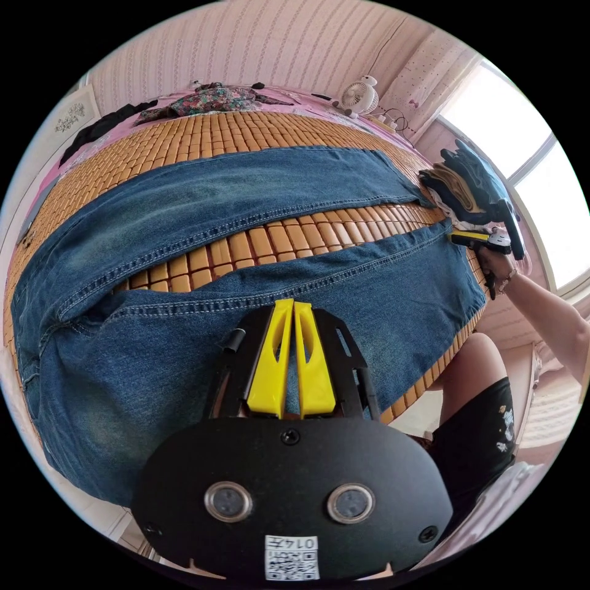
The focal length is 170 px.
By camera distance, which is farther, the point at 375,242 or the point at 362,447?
the point at 375,242

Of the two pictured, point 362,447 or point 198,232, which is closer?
point 362,447

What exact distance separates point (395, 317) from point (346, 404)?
7.33 inches

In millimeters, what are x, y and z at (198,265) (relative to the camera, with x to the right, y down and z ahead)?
(-110, -39, 172)

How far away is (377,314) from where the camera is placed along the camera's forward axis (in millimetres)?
201

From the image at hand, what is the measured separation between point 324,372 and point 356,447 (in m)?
0.037

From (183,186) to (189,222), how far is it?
0.289ft

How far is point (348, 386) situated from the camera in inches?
2.66

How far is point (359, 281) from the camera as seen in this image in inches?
8.18

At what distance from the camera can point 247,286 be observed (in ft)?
0.570

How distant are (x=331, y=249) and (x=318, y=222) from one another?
0.160 feet

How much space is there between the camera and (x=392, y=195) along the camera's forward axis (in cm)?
32.6

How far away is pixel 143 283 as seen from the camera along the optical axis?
14.8cm

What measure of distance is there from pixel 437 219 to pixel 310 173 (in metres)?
0.423

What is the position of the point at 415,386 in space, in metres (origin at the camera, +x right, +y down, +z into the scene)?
(0.170, 0.122, 0.195)

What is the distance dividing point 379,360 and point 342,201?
0.255 meters

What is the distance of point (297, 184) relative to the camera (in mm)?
257

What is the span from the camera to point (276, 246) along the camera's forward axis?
0.206 meters

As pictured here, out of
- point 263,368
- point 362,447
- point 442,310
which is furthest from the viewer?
point 442,310

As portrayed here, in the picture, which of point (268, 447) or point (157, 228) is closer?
point (268, 447)

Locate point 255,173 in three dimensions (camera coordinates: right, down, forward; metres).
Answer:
(-0.072, -0.217, 0.242)

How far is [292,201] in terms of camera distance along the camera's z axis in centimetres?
22.6

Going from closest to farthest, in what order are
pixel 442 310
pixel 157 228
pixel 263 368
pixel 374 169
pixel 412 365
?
pixel 263 368 < pixel 157 228 < pixel 412 365 < pixel 442 310 < pixel 374 169
